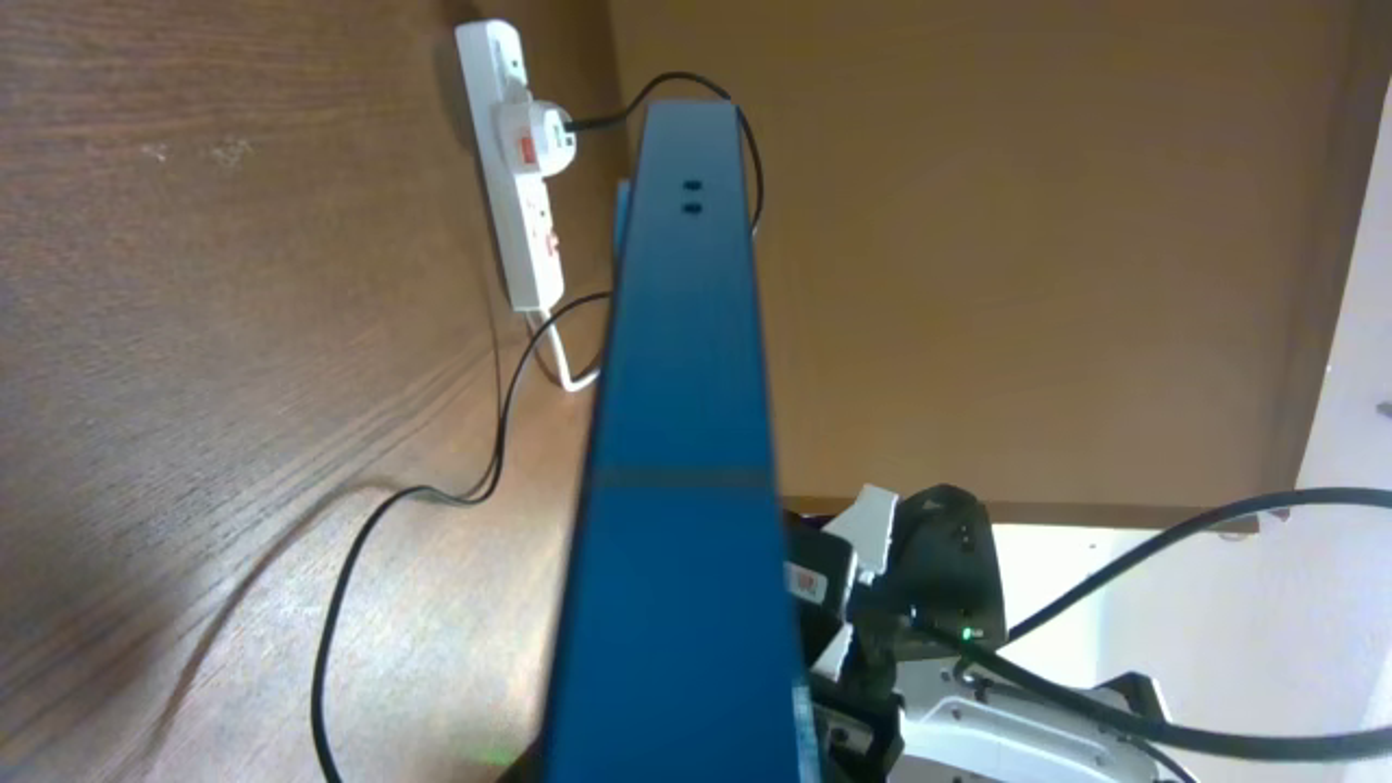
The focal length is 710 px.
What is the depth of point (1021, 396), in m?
0.89
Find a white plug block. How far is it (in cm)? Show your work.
Location: (525, 138)
Endpoints: (484, 171), (574, 153)
Size in the image = sqrt((574 - 484)**2 + (171 - 153)**2) = 92 px
True size ~ 6.6 cm
Depth = focal length * true size / size in the image = 710 * 6.6 / 92 = 50.9 cm
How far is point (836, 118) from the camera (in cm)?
81.8
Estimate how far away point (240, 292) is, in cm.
30.1
